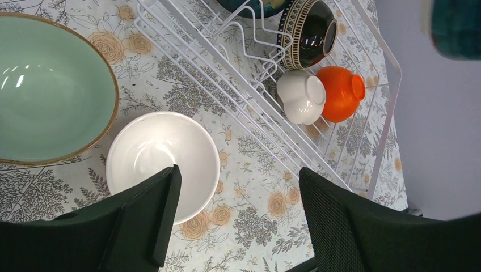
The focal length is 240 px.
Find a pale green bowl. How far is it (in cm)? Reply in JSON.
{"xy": [45, 90], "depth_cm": 24.2}
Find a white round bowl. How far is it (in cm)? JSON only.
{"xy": [153, 153], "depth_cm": 28.8}
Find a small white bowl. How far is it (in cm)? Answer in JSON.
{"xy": [300, 96], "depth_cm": 37.7}
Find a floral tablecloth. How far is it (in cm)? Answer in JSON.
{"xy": [249, 147], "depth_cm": 38.3}
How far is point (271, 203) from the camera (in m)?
0.394
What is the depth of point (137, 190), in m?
0.101
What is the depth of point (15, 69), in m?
0.230
